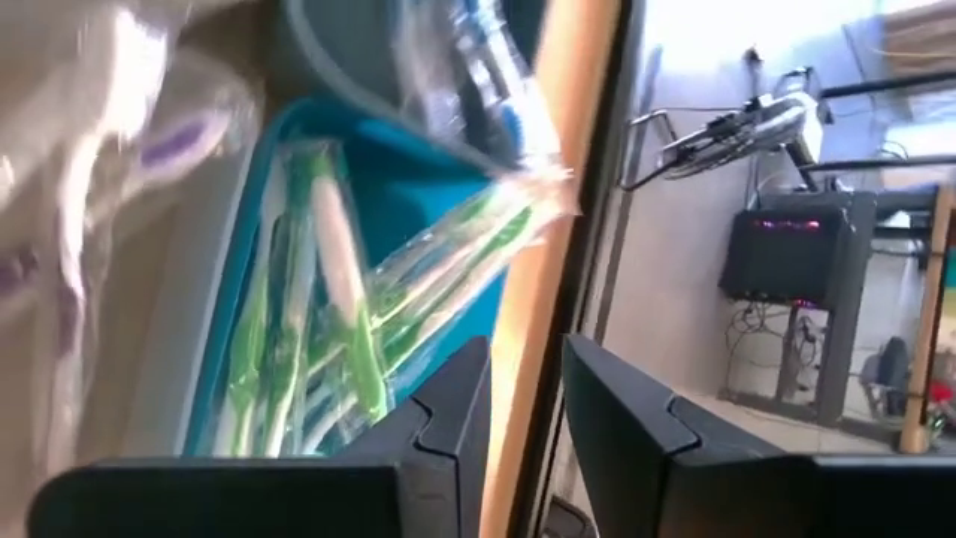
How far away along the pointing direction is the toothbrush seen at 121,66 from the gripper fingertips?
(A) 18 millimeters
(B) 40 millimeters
(B) 40 millimeters

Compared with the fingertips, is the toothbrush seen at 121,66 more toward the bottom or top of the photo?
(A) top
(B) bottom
(A) top

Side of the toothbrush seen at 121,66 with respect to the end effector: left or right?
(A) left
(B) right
(A) left

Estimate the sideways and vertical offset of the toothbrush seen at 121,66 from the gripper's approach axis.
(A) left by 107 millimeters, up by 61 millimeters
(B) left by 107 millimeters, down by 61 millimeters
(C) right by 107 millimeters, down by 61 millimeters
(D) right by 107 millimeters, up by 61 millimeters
(A) left by 107 millimeters, up by 61 millimeters

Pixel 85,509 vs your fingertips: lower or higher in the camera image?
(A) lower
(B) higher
(A) lower

